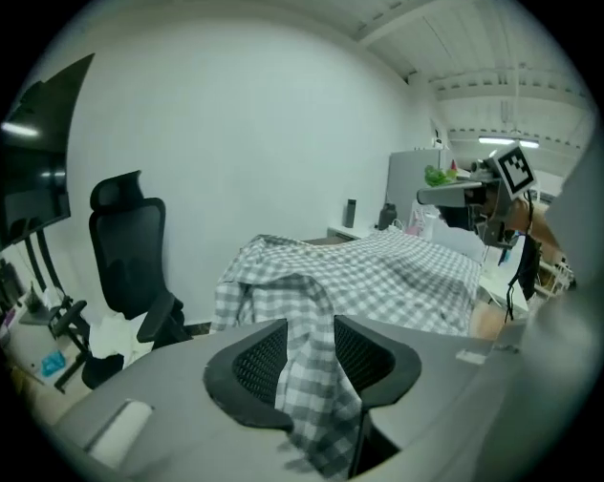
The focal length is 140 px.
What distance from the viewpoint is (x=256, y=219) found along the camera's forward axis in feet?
2.785

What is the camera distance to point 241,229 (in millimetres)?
826

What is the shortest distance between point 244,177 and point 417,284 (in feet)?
2.893

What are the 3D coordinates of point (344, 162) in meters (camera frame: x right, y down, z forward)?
(0.321, -0.597, 0.990)

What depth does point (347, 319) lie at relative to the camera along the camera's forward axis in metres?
0.092

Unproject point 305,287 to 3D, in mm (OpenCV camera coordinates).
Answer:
(5, 70, 208)

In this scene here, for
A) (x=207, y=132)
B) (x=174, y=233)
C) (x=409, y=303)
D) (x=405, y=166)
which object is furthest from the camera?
(x=405, y=166)

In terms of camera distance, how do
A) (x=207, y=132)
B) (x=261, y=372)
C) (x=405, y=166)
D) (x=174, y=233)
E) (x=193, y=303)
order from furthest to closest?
1. (x=405, y=166)
2. (x=193, y=303)
3. (x=174, y=233)
4. (x=207, y=132)
5. (x=261, y=372)

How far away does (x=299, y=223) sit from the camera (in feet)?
3.230

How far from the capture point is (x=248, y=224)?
838mm

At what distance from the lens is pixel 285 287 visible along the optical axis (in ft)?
0.682

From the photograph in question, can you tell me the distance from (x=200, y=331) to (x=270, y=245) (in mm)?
1066

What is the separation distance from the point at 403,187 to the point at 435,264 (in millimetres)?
1129

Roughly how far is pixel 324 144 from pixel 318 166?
16.7 centimetres

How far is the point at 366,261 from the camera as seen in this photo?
0.283m

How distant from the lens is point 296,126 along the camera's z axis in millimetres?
770

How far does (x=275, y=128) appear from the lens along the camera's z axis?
726 mm

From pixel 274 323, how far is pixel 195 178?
868 millimetres

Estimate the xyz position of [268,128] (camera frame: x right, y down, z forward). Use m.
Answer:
(-0.200, -0.664, 0.709)

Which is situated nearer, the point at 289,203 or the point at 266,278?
the point at 266,278

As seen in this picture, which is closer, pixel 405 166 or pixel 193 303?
pixel 193 303

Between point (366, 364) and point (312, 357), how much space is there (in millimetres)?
74
